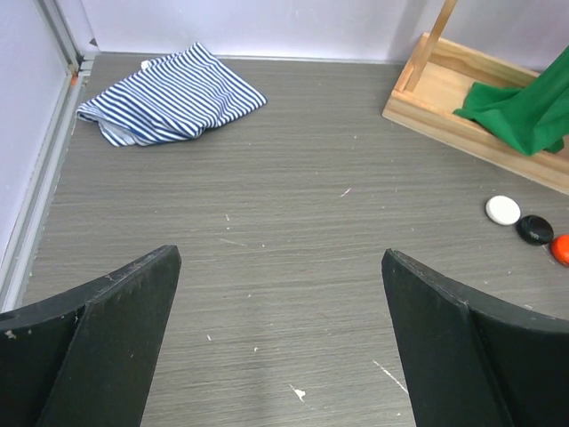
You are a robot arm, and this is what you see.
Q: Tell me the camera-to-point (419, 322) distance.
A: roughly 11.0 cm
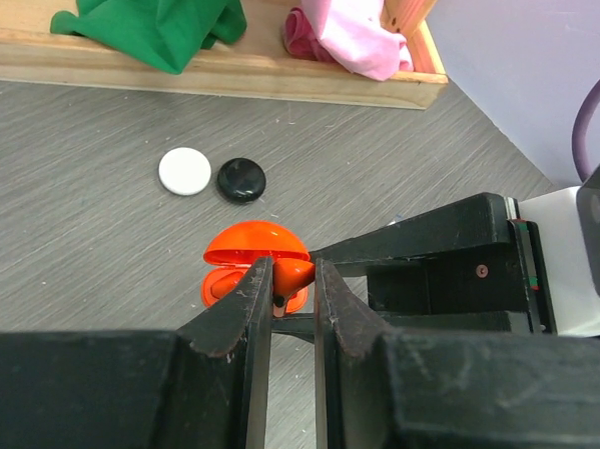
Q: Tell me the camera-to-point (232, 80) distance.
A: roughly 42.8 cm
